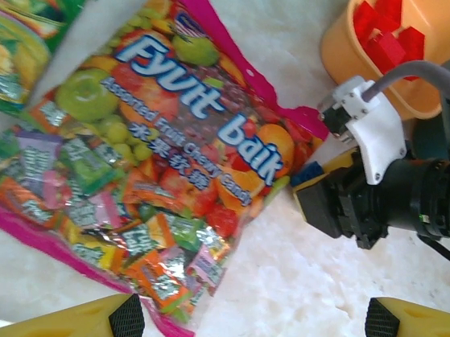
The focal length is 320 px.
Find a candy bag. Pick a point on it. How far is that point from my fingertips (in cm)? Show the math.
Where the fingertips would meet: at (255, 311), depth: about 9.4 cm
Candy bag: at (191, 132), depth: about 24.3 cm
Forward = object depth - fingertip depth = 24.3 - 9.4 = 14.9 cm
Right of the fingertips: about -4.7 cm
Down from the fingertips: about -8.3 cm
Distance = sqrt(forward^2 + right^2 + down^2) = sqrt(14.9^2 + (-4.7)^2 + (-8.3)^2) = 17.7 cm
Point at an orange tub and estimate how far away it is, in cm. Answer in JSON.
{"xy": [449, 24], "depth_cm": 45.4}
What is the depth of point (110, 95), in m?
0.229
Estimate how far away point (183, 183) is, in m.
0.237
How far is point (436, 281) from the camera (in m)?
0.424
